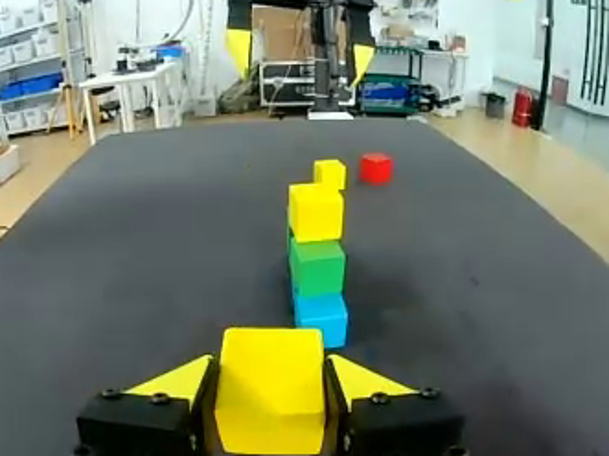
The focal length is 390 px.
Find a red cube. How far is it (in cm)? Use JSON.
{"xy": [376, 168], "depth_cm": 48.7}
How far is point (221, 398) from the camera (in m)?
0.093
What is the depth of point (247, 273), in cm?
32.7
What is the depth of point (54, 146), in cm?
336.2
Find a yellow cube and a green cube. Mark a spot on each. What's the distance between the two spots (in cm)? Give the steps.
Yellow cube: at (315, 205), depth ≈ 24.9 cm
Green cube: at (315, 262), depth ≈ 24.1 cm
Gap in the image plane ≈ 3.6 cm
Depth gap = 24.9 − 24.1 = 0.8 cm
Distance = √(gap in the image plane² + depth gap²) = √(3.6² + 0.8²) = 3.7 cm
